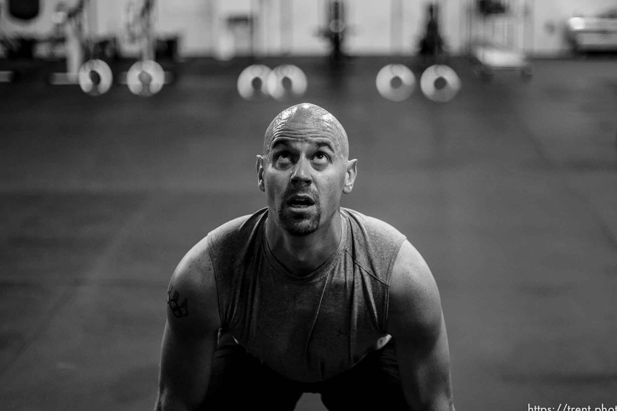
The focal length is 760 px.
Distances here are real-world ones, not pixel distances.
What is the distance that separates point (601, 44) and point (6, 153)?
8079mm

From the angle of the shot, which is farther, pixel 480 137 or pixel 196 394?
pixel 480 137

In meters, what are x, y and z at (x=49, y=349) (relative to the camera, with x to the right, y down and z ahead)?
(-0.99, 0.55, 2.91)

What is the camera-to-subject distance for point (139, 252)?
12.8 feet

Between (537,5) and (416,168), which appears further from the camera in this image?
(537,5)

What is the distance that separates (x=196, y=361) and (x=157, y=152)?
4352 millimetres

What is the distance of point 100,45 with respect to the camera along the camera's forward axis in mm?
9587

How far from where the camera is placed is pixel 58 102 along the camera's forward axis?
748 cm

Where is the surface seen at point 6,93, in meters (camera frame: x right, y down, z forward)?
(-3.14, -1.17, 7.90)

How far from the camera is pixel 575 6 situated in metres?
11.2

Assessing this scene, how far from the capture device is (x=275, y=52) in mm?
11528

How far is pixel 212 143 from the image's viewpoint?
6.12 m

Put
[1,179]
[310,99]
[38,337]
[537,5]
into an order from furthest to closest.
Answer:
1. [537,5]
2. [310,99]
3. [1,179]
4. [38,337]

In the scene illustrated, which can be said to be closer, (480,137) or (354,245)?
(354,245)

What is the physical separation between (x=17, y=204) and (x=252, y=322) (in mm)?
3506

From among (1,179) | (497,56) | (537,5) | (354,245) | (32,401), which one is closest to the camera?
(354,245)

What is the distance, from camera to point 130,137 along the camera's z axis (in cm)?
629

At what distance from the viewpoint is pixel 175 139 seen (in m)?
6.24

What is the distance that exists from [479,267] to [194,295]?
2287 millimetres

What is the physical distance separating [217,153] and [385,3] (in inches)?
259

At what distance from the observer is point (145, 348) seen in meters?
2.90

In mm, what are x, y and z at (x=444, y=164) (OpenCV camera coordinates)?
(969, -291, 5423)

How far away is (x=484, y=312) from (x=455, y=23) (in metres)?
9.05
